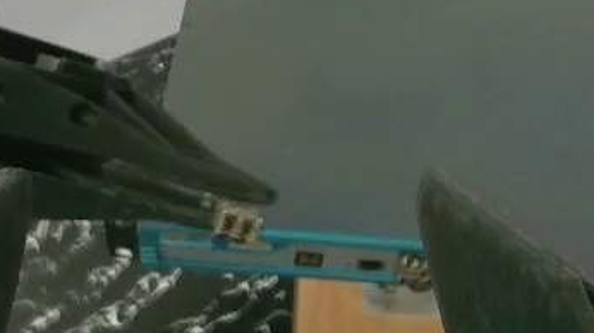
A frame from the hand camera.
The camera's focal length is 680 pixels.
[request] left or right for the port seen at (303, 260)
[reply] Looks like right.
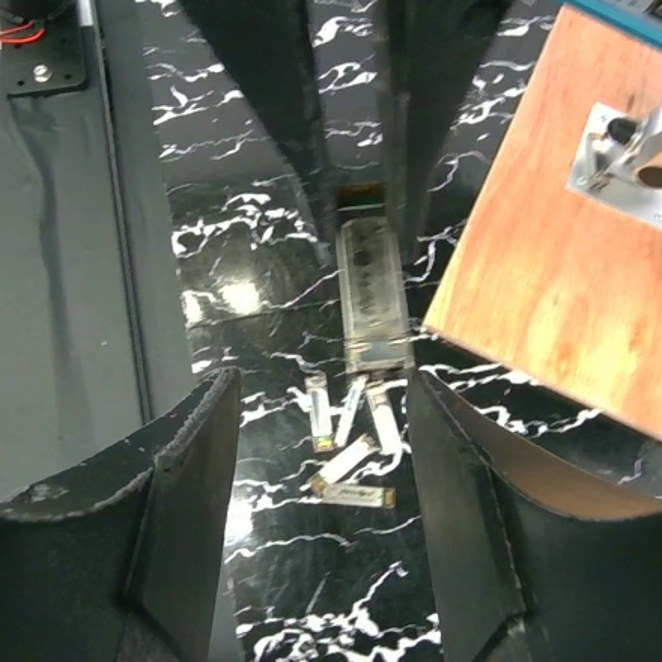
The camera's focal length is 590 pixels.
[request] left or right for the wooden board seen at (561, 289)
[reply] Looks like right.
